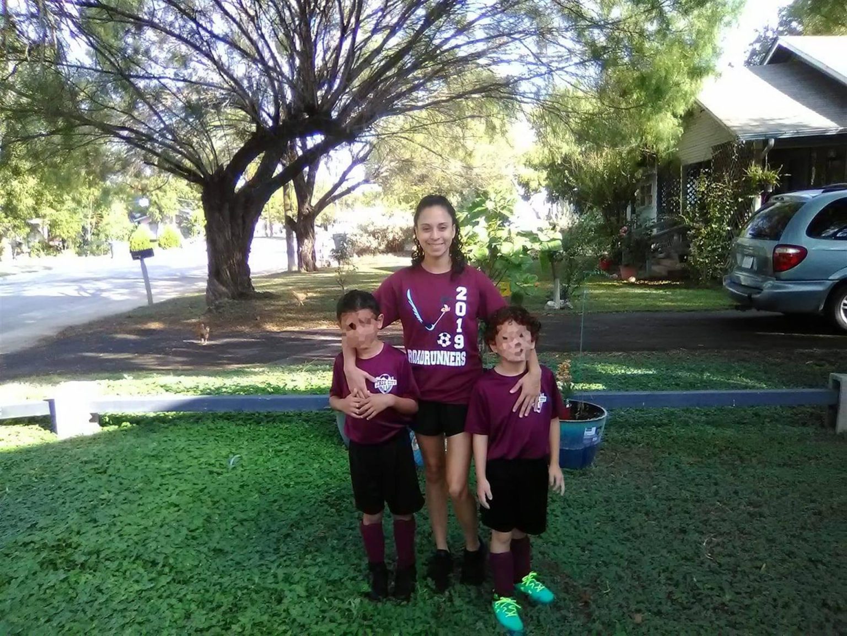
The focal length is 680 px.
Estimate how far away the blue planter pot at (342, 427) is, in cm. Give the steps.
Edge pixels: (341, 412), (345, 446)
Actual size ≈ 21.5 cm
Size in the image = √((345 − 341)² + (446 − 412)²) = 34 px
Depth = focal length × actual size ÷ size in the image = 680 × 21.5 ÷ 34 = 430.0 cm
